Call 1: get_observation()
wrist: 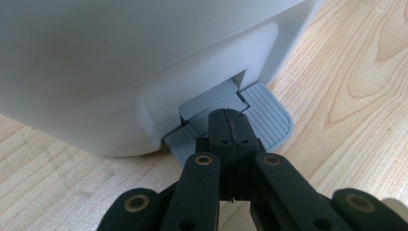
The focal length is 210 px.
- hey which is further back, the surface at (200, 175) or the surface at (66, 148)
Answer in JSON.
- {"answer": "surface at (66, 148)"}
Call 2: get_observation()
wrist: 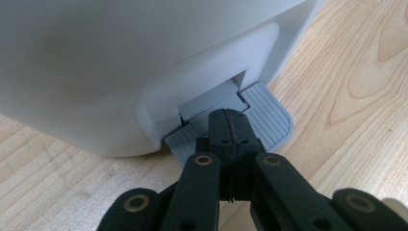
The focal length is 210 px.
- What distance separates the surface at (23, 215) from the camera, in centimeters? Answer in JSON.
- {"answer_cm": 10.7}
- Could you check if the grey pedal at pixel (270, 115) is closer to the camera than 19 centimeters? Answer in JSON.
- {"answer": true}
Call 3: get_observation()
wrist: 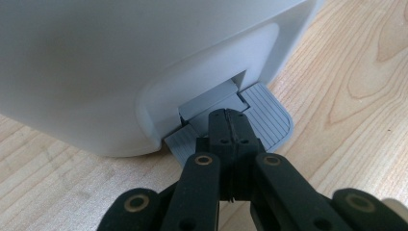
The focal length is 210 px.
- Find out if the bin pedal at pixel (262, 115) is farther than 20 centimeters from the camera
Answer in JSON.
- {"answer": false}
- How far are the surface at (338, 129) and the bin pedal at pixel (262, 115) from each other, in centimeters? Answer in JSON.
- {"answer_cm": 6.4}
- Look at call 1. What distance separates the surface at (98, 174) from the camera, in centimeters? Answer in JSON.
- {"answer_cm": 11.5}
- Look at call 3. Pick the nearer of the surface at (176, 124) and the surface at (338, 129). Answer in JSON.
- {"answer": "surface at (176, 124)"}
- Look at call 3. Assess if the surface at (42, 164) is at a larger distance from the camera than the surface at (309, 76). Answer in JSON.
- {"answer": false}
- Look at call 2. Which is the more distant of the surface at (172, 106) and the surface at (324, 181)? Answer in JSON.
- {"answer": "surface at (324, 181)"}
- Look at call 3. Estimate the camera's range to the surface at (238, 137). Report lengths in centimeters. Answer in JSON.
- {"answer_cm": 8.1}
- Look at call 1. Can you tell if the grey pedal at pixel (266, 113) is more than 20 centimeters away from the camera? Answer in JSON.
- {"answer": false}
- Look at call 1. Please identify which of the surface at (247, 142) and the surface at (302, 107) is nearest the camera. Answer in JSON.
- {"answer": "surface at (247, 142)"}
